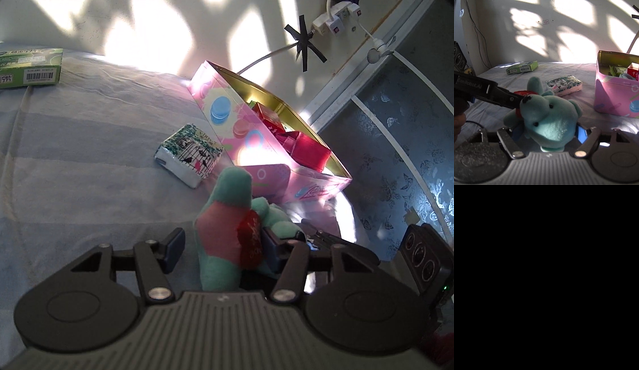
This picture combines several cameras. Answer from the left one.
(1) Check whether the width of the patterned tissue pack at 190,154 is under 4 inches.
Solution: yes
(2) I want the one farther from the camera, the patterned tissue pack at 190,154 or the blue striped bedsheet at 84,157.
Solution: the patterned tissue pack
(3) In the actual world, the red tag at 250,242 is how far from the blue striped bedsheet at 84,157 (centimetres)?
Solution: 15.3 centimetres
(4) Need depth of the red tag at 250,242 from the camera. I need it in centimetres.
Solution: 12.9 centimetres
